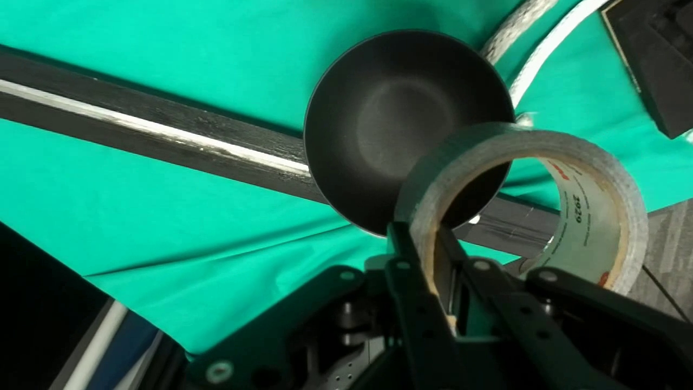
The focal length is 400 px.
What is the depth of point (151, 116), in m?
0.36
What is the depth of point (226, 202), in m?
0.44
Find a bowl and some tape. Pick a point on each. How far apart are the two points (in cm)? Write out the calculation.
Bowl: pixel (400, 108), depth ~ 36.2 cm
Tape: pixel (589, 217), depth ~ 18.1 cm
Offset across the image ~ 10.9 cm
Depth offset = 36.2 - 18.1 = 18.1 cm
Total distance = sqrt(offset across the image**2 + depth offset**2) = sqrt(10.9**2 + 18.1**2) = 21.1 cm
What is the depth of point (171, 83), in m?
0.36
